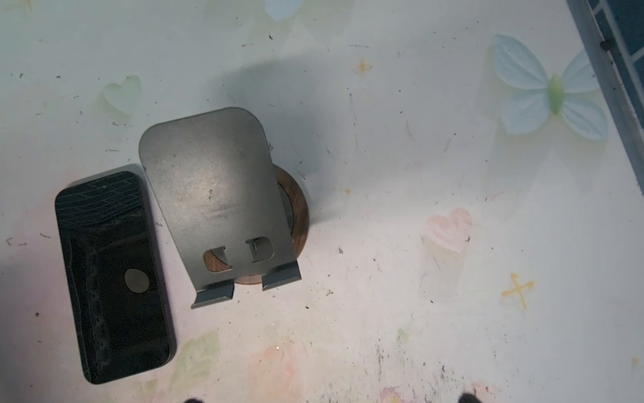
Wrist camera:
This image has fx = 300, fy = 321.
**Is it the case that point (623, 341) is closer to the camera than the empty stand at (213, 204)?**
no

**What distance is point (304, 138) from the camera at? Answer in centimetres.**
Maybe 26 centimetres.

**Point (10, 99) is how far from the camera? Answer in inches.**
Looks like 11 inches.

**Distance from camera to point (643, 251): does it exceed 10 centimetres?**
yes

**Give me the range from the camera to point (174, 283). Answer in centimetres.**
Point (174, 283) sits about 24 centimetres away.

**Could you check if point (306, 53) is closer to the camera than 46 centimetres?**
yes

